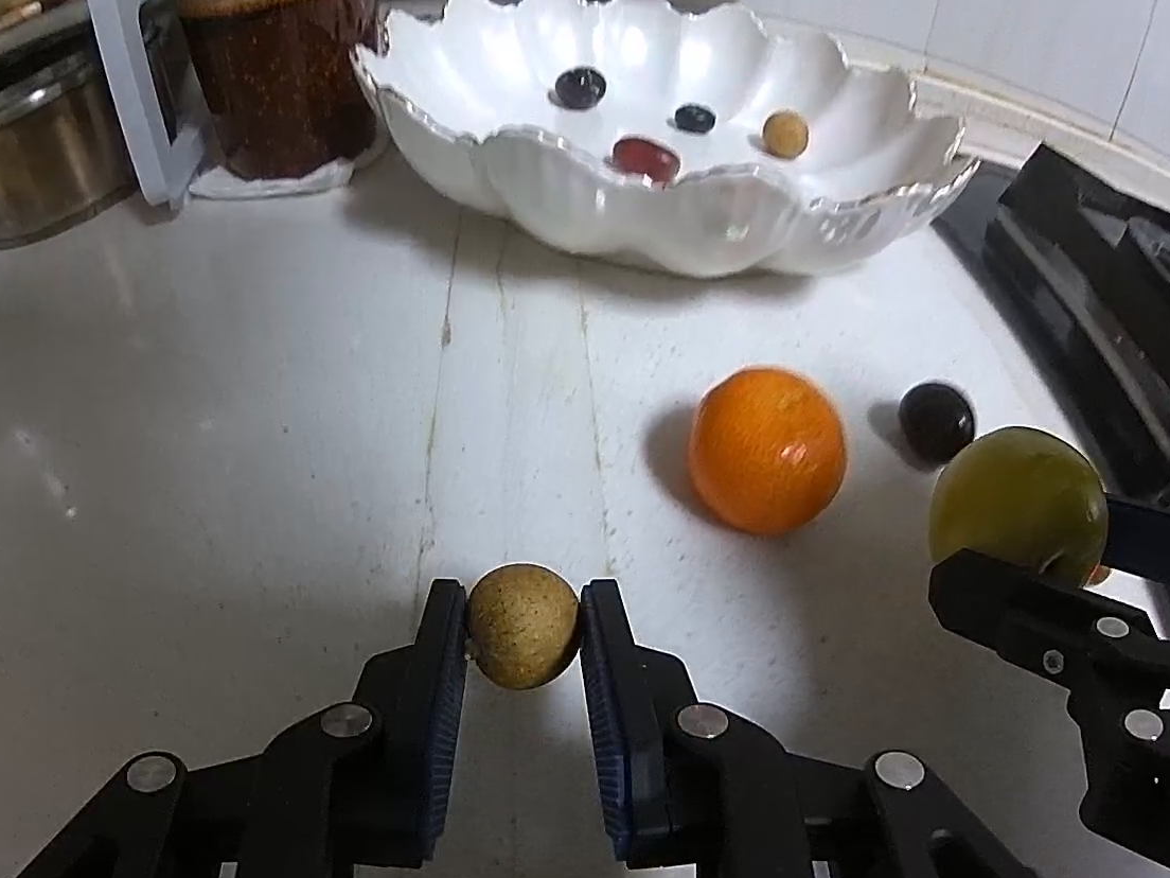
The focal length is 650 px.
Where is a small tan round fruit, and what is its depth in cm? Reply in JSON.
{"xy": [523, 627], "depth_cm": 10.7}
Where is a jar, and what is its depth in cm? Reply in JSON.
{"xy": [279, 41], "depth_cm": 24.2}
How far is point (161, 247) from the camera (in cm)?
27.1
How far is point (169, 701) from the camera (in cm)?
13.9
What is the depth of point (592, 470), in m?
0.190
